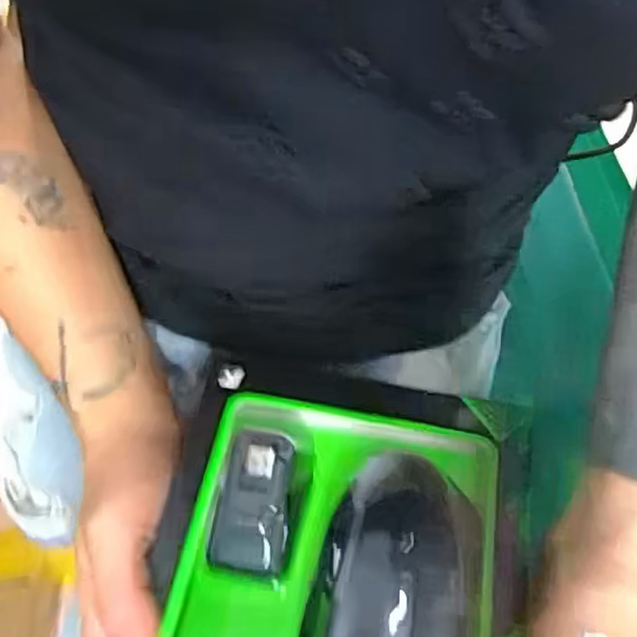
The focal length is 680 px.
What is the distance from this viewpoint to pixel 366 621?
0.301 metres

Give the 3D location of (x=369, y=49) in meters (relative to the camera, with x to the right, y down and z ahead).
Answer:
(0.018, -0.089, 0.212)

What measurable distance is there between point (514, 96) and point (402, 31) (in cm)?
4.3

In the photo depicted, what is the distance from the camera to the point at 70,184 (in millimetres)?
360

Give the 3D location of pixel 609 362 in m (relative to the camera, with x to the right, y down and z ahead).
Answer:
(0.140, 0.019, 0.317)

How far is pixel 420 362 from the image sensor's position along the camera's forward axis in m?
0.396

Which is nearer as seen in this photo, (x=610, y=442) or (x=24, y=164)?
(x=610, y=442)

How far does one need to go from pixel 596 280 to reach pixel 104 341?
1.383 feet

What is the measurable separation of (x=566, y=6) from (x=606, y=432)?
19.8cm

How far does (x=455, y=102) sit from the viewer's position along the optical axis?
8.82 inches

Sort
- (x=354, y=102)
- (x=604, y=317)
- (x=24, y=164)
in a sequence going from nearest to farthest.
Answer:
(x=354, y=102), (x=24, y=164), (x=604, y=317)

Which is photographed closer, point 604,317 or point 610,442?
point 610,442

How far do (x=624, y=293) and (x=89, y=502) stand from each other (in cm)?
26.3

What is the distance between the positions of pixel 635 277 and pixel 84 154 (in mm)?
287

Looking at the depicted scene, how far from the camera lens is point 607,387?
313 mm

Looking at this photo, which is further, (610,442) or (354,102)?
(610,442)

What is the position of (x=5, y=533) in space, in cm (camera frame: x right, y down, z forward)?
(-52.2, 35.1, 123.4)

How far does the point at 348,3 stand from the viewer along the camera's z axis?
0.643ft

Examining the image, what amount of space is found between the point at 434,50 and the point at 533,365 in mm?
435

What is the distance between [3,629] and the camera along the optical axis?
3.841 feet

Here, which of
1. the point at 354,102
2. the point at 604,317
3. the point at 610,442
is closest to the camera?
the point at 354,102

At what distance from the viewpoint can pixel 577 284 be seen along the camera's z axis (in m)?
0.583

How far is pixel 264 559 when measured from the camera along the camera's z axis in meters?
0.325
